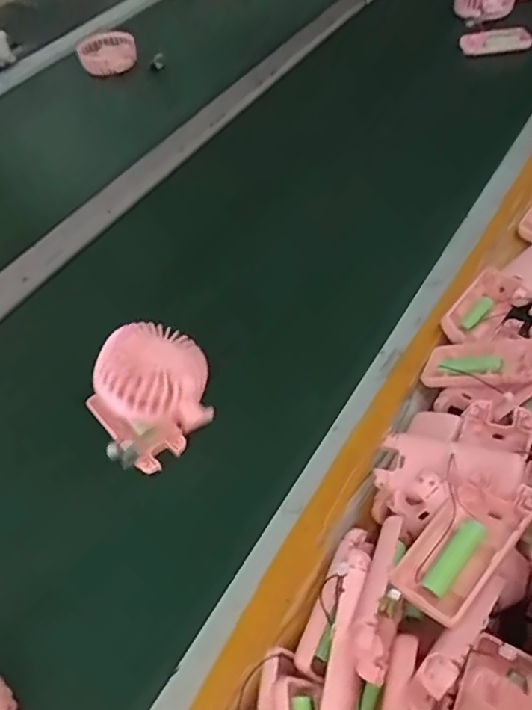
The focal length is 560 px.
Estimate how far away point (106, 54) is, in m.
0.871
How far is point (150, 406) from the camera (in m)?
0.434
